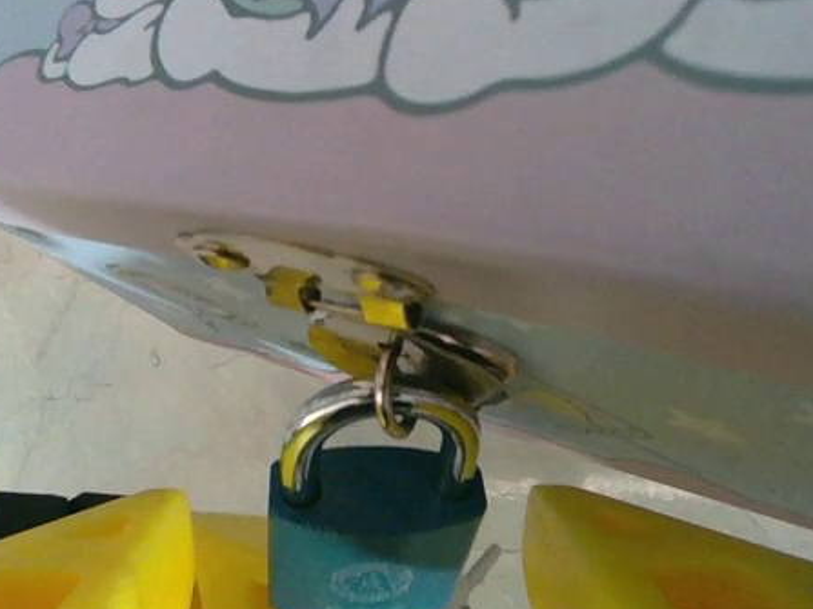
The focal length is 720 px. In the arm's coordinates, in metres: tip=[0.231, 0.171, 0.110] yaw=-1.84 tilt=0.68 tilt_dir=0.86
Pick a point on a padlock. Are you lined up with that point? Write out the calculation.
Padlock: at (373, 529)
Spot straight below the gripper: (355, 524)
Error right in the image ≈ 0.009 m
Error up in the image ≈ 0.007 m
Image right, in the arm's axes = (cos(yaw), sin(yaw)) = (cos(-1.84), sin(-1.84)) = (-0.266, -0.964)
Image up, in the arm's axes = (-sin(yaw), cos(yaw)) = (0.964, -0.266)
Move = error right × image right + error up × image up = 0.009 × (-0.266, -0.964) + 0.007 × (0.964, -0.266) = (0.004, -0.011) m
New position = tip + move = (0.231, 0.171) + (0.004, -0.011) = (0.235, 0.160) m
Length of the move = √(0.004² + (-0.011)²) = 0.012 m
Lined up (within 0.02 m)? 0.012 < 0.02, so yes
